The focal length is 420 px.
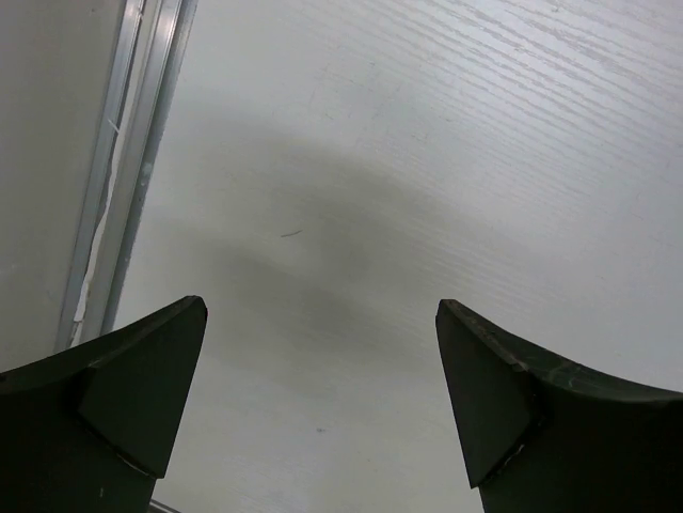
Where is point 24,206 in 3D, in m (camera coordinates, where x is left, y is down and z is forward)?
(0.181, -0.031, 0.242)

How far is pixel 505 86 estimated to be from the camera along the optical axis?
19.7 centimetres

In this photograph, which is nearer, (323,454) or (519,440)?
(519,440)

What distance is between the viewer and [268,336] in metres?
0.262

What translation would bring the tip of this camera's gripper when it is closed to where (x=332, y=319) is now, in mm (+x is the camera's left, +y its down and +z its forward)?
(-5, 18, 102)

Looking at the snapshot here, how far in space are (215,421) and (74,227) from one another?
0.159m

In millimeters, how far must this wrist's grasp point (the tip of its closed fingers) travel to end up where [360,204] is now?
92

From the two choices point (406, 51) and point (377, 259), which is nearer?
point (406, 51)

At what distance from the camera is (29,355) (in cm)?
29.5

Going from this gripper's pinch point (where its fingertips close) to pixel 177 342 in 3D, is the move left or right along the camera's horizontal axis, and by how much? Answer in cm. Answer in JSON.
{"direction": "left", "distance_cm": 4.2}

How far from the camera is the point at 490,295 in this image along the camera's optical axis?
0.232 m

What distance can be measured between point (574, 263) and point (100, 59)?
0.913 feet

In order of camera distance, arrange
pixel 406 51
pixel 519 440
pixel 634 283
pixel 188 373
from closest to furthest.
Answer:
pixel 519 440
pixel 188 373
pixel 406 51
pixel 634 283

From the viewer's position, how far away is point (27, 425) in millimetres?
66

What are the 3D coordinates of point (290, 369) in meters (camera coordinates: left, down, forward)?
(0.027, 0.069, 0.268)

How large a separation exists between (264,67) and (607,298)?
217 mm

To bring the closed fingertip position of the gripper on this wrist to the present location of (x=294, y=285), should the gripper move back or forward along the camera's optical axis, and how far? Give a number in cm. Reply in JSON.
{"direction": "forward", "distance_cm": 9.8}

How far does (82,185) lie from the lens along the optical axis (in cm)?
25.4

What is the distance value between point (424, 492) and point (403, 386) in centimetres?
8.7

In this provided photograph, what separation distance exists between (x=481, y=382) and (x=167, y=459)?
90 millimetres

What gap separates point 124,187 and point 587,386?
0.251 m

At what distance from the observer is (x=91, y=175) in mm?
251

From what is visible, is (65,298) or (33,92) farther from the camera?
(65,298)

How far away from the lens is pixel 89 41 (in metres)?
0.221

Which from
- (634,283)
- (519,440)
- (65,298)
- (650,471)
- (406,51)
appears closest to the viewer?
(650,471)

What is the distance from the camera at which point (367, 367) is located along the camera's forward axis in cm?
25.9

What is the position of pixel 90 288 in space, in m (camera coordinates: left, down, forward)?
(0.160, 0.018, 0.273)
